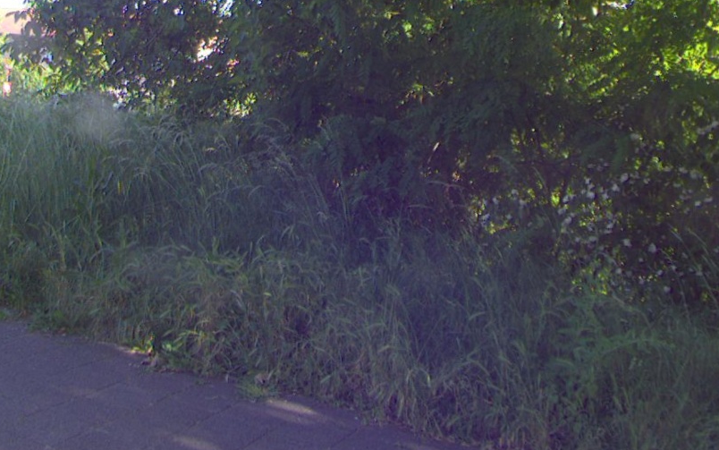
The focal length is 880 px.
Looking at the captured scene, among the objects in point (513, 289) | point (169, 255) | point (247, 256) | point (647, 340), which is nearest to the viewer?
point (647, 340)

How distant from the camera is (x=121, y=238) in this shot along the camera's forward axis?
5.88 metres

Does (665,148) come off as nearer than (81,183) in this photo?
No

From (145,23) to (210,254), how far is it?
253 inches

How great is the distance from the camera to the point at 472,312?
5806 mm

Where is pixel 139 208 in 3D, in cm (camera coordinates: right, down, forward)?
(-181, -12, 709)

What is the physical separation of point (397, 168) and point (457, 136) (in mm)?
710

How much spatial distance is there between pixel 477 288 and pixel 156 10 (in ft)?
16.0

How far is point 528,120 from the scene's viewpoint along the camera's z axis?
7.61 m

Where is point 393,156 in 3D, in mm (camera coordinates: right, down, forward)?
(274, -586, 7907)

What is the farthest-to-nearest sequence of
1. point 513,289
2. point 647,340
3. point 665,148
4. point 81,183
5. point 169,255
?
point 665,148
point 81,183
point 513,289
point 169,255
point 647,340

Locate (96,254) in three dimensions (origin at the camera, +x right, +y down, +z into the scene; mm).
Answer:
(-1918, 219, 6260)

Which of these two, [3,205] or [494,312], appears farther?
[3,205]

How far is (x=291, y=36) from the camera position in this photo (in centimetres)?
826

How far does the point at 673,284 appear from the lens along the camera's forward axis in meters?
6.84

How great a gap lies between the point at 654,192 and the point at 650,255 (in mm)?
609

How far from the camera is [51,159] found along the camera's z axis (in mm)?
6772

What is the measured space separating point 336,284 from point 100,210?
75.6 inches

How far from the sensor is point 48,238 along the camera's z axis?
6.21 m

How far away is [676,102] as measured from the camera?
6994 mm

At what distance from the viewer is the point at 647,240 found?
7.49 m

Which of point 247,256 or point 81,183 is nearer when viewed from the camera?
point 247,256

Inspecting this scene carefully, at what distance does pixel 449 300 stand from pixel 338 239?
0.89 metres
